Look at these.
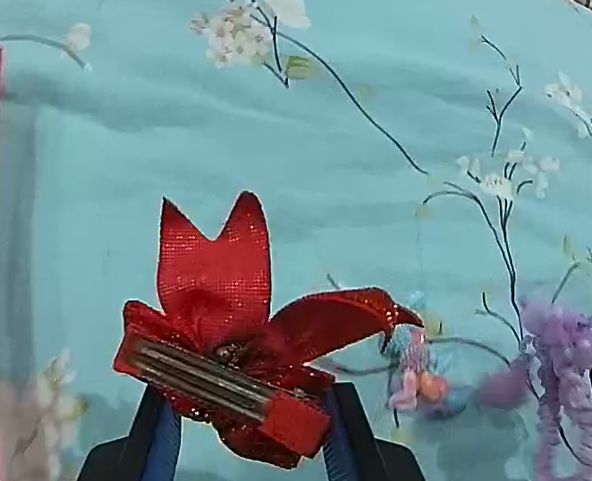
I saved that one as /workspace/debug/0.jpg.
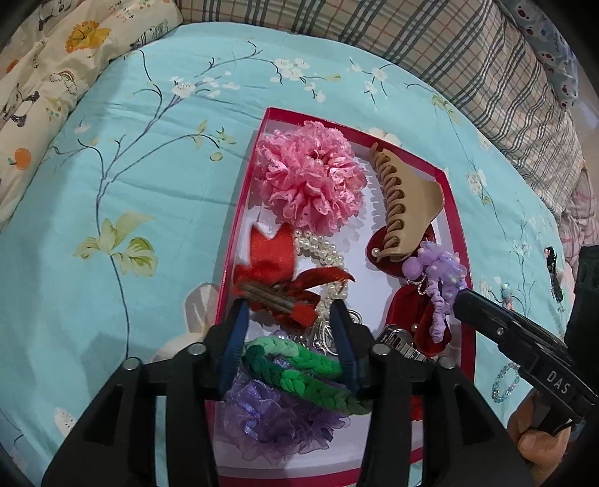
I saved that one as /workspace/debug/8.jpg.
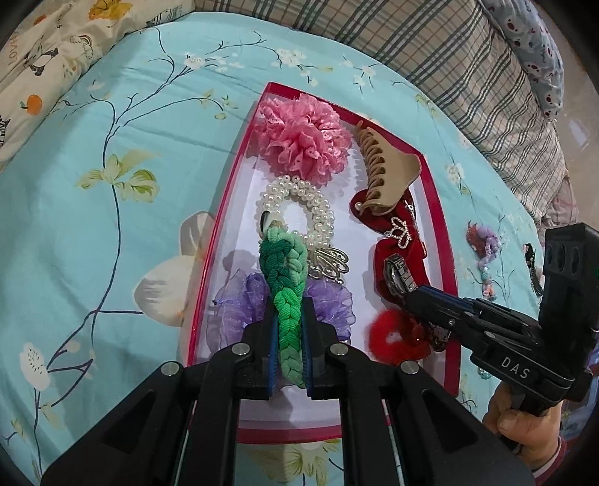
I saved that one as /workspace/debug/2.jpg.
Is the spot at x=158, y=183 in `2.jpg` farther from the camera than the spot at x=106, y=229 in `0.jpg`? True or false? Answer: False.
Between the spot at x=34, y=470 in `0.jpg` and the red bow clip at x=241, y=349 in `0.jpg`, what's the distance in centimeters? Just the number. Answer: 10
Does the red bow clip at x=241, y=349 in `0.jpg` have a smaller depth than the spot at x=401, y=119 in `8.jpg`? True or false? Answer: True.
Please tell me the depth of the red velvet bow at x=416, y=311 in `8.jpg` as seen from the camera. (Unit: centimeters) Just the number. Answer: 16
